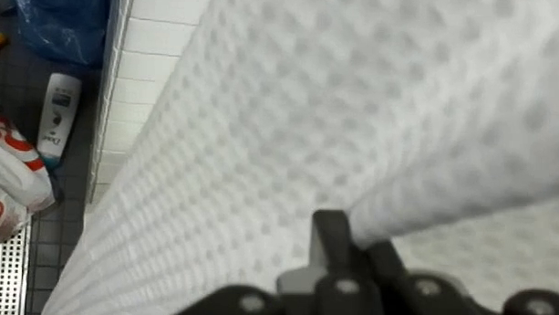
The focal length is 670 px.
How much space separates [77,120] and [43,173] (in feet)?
0.566

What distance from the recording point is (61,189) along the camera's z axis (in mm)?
1437

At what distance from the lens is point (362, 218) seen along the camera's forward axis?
161 millimetres

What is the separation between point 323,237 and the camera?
0.501 feet

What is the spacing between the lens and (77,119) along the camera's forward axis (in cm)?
147.2

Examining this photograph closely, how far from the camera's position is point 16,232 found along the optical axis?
1.352 m

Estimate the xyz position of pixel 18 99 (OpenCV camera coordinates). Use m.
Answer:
(-0.578, -0.129, 1.449)

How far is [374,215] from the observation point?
158 millimetres

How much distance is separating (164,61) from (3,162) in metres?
0.658

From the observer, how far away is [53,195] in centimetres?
142.1

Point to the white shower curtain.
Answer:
(419, 57)

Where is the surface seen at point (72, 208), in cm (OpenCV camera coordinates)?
(-45.5, 11.2, 143.7)

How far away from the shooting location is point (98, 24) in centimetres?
143.1
